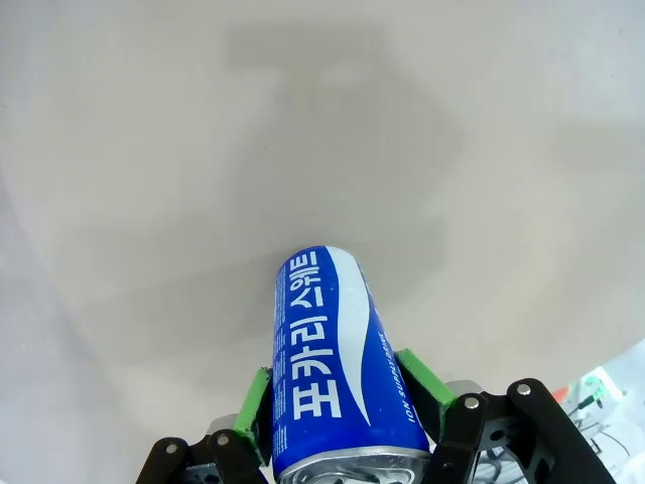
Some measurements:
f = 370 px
Between the spot at (72, 307) and the can located at (333, 353), the object deeper in the scene is the spot at (72, 307).
The spot at (68, 342) lies at roughly 20 centimeters from the camera.
The distance from the camera to the spot at (143, 58) is 14 centimeters.
Relative to the camera, the spot at (508, 75) sits at a depth of 16 centimeters.
Seen from the camera, the spot at (545, 222) lies further off than the spot at (39, 201) by about 6 centimeters.
The depth of the spot at (287, 57) is 15 centimeters.
The distance from the can located at (333, 353) to the spot at (72, 307) is 17 centimeters.
